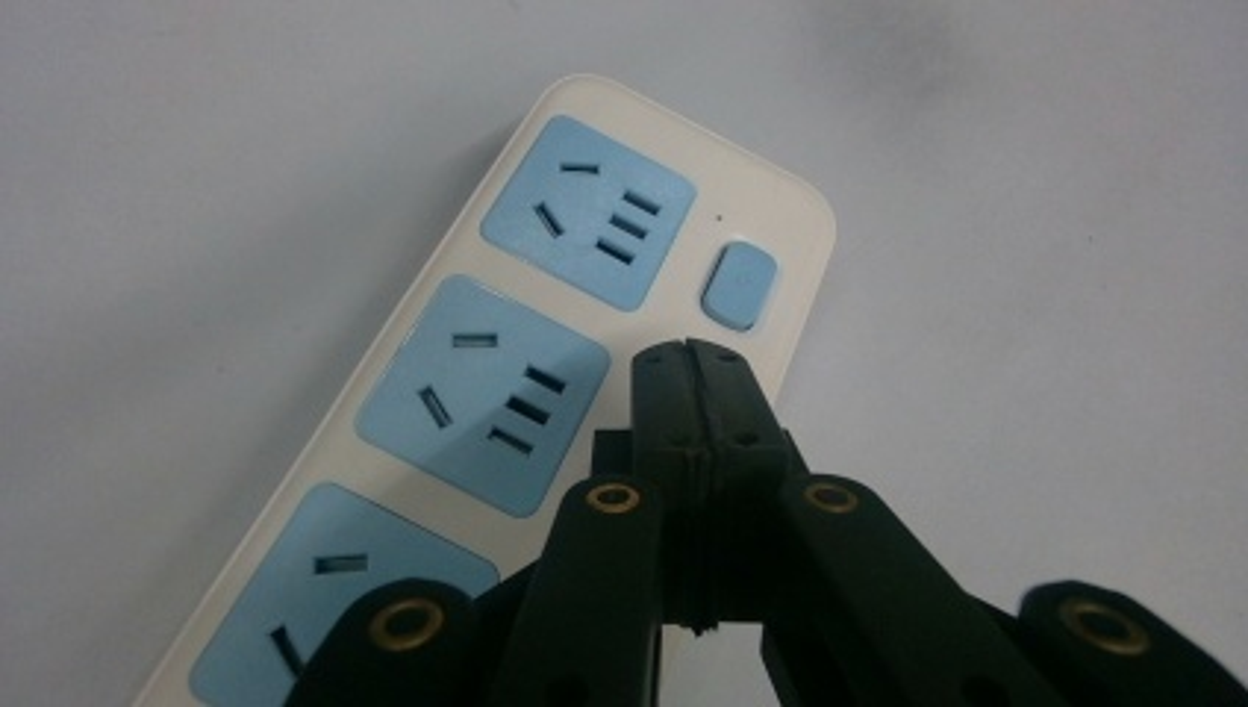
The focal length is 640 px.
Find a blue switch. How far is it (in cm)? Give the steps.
Pixel: (740, 281)
Edge pixels: (711, 274), (768, 298)
Size in the image = √((768 − 711)² + (298 − 274)²) = 62 px
True size ≈ 1.2 cm
Distance from the camera = focal length × true size / size in the image = 640 × 1.2 / 62 = 12.4 cm
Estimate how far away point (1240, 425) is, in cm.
17.8
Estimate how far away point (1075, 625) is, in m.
0.055
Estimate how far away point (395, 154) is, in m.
0.156
